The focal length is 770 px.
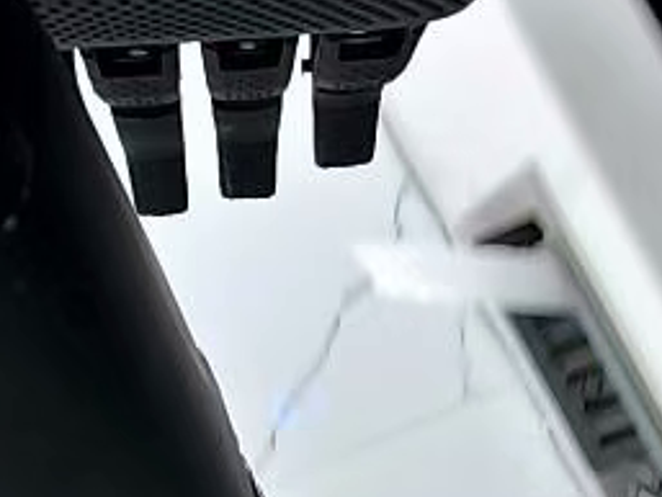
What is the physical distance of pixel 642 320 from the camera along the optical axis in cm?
35.3

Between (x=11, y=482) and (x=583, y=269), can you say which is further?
(x=583, y=269)

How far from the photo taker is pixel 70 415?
61 millimetres

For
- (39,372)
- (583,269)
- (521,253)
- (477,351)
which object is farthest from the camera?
(477,351)

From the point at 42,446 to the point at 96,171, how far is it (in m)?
0.024

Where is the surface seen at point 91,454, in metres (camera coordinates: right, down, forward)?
(-0.021, 0.018, 0.064)

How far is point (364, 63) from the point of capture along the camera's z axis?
0.142 meters

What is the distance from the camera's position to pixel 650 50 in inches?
12.72

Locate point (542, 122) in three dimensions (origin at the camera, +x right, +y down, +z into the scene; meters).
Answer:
(0.082, -0.050, 0.343)

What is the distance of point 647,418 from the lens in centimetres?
39.7

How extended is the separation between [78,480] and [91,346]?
13mm

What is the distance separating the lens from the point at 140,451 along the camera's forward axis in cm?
6.7

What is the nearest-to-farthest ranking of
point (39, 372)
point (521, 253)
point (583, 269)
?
point (39, 372)
point (583, 269)
point (521, 253)

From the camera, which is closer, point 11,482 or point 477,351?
point 11,482

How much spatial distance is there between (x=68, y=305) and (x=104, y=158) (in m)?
0.013

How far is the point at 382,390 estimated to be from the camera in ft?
2.837

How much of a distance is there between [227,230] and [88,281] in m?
0.828

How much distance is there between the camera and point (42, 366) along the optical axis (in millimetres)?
58

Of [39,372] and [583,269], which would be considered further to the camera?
[583,269]

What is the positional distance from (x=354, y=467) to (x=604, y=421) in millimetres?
279

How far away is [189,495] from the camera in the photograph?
7.3 centimetres

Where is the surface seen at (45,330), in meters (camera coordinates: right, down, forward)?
(-0.022, 0.006, 0.057)

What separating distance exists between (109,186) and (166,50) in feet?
0.214
